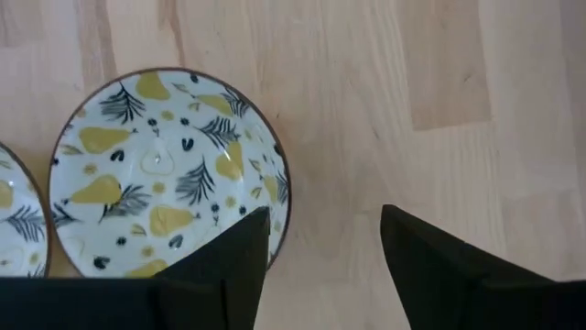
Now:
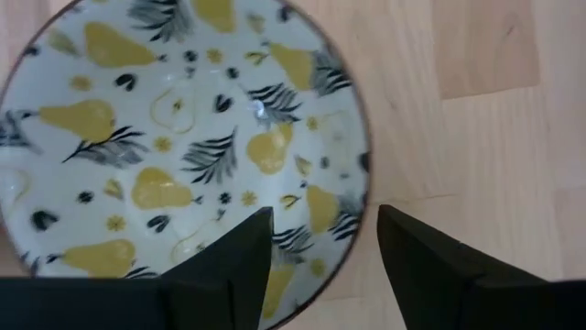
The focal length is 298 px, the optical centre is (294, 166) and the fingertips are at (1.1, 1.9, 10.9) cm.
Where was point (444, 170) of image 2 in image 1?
[417, 184]
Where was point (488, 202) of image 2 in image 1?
[451, 209]
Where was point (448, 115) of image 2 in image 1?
[419, 142]
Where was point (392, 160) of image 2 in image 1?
[377, 176]
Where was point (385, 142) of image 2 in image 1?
[370, 162]
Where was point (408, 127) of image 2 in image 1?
[389, 152]
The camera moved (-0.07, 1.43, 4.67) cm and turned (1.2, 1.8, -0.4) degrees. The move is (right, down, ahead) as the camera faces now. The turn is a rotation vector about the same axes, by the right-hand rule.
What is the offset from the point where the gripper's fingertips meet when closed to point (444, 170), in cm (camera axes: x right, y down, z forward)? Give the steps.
Match in image 1: (417, 184)
Lens distortion: small
Without the rotation = (417, 184) rotated by (-1.2, -1.8, 0.4) degrees = (406, 191)
Parallax in x = 406 - 444 = -38 px
Pixels from centre = 406 - 294 = 112 px
Depth = (focal length * move right - pixels from centre * move ahead) / parallax = (298 * (-0.07) - 112 * 4.67) / (-38) = (-20.86 - 523.04) / (-38) = -543.9 / (-38) = 14.3 cm
Right of the camera = (x - centre x) * depth / focal length = (444 - 294) * 14.3 / 298 = 7.2 cm
Down from the camera = (y - centre y) * depth / focal length = (170 - 166) * 14.3 / 298 = 0.2 cm
From the fingertips = (right, down, depth) - fingertips = (7.2, 0.2, 14.3) - (1.1, 1.9, 10.9) = (6.1, -1.7, 3.4) cm
If I closed now, would that point be between the fingertips? no
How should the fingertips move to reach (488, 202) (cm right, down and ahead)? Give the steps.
Match in image 1: (451, 209)
Lens distortion: small
Without the rotation = (451, 209) rotated by (-1.2, -1.8, 0.4) degrees = (439, 216)
Parallax in x = 439 - 488 = -49 px
Pixels from centre = 439 - 294 = 145 px
Depth = (focal length * move right - pixels from centre * move ahead) / parallax = (298 * (-0.07) - 145 * 4.67) / (-49) = (-20.86 - 677.15) / (-49) = -698.01 / (-49) = 14.2 cm
Right of the camera ~ 9.4 cm
Down from the camera ~ 1.7 cm
From the fingertips = (right, down, depth) - fingertips = (9.4, 1.7, 14.2) - (1.1, 1.9, 10.9) = (8.3, -0.2, 3.3) cm
If I closed now, would that point be between the fingertips? no
